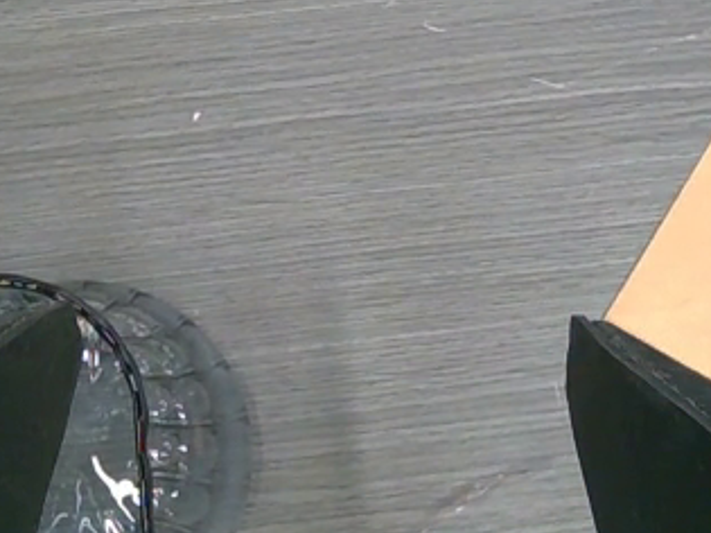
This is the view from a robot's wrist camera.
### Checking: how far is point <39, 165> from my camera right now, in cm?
31.5 cm.

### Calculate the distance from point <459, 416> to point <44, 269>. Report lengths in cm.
15.1 cm.

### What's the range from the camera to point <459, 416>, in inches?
11.6 in.

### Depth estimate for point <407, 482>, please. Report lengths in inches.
11.4 in.

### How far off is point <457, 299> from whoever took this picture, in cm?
30.6 cm.

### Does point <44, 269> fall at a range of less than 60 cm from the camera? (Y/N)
Y.

